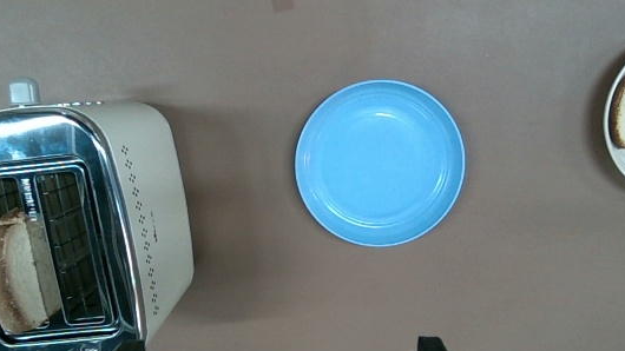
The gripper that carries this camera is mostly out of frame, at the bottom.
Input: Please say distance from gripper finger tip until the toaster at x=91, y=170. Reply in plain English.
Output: I estimate 29.0 cm.
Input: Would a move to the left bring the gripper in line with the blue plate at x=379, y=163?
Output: No
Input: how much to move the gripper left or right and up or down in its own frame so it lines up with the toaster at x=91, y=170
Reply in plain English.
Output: Move 17.8 cm left and 4.6 cm up.
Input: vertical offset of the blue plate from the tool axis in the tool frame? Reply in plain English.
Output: Roughly 4.2 cm up.
